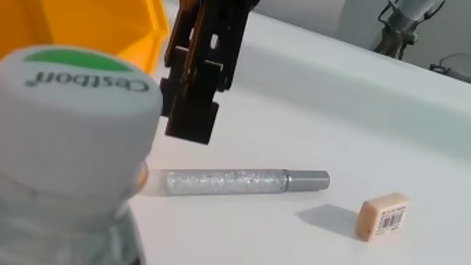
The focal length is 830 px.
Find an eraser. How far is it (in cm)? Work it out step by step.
Location: (382, 216)
Opposite edges: (354, 226), (407, 204)
Apparent span = sqrt((407 - 354)^2 + (226 - 204)^2) = 57 px
Real span: about 3.5 cm
Depth = focal length * real span / apparent span = 830 * 3.5 / 57 = 51.0 cm
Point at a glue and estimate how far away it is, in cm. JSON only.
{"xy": [243, 180], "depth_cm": 49.0}
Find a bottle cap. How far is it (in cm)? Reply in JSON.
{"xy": [70, 112], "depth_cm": 14.6}
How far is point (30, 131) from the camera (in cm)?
14.7
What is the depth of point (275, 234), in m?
0.462
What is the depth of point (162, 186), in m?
0.465
